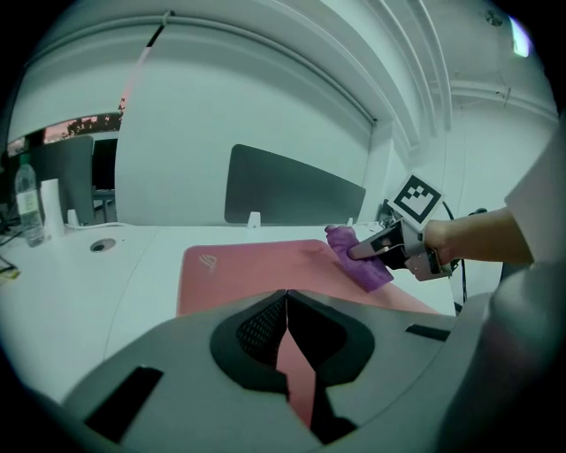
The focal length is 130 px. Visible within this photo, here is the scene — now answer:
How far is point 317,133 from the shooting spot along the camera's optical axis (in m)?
0.735

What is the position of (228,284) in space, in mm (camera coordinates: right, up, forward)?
(-86, -90, 188)

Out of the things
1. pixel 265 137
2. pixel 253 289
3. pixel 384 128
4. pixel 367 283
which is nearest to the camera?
pixel 253 289

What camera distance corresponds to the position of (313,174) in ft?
1.623

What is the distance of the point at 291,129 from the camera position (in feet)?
2.114

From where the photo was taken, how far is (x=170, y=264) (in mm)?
190

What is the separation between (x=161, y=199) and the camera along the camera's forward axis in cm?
45.0

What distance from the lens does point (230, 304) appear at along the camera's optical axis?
79 millimetres

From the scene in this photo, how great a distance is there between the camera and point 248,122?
0.526 meters

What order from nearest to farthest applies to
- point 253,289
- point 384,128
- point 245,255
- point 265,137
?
1. point 253,289
2. point 245,255
3. point 265,137
4. point 384,128

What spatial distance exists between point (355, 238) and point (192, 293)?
0.302 m

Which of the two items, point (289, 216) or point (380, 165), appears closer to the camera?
point (289, 216)

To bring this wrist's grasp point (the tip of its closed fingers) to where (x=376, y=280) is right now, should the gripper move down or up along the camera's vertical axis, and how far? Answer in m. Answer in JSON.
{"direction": "down", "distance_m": 0.046}

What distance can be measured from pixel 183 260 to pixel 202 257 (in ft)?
0.115

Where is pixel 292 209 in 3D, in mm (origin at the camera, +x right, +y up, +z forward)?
(31, 64, 502)

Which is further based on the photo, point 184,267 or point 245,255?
point 245,255

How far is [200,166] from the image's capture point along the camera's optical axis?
49.7cm

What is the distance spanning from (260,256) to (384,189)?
1289 millimetres

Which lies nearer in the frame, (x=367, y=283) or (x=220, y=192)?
(x=367, y=283)

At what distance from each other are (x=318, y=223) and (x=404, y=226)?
0.461m

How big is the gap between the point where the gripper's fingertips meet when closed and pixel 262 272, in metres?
0.136

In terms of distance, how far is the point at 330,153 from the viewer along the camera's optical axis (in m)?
0.840

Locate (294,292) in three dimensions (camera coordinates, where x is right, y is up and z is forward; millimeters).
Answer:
(8, -53, 99)

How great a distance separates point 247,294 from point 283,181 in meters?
0.363

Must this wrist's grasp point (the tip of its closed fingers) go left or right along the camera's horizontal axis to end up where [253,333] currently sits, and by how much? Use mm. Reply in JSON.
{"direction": "left", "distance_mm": 26}

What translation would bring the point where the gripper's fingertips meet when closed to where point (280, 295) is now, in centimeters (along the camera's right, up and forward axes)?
(-1.1, 0.0, -1.3)

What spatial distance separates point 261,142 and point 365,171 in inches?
41.66
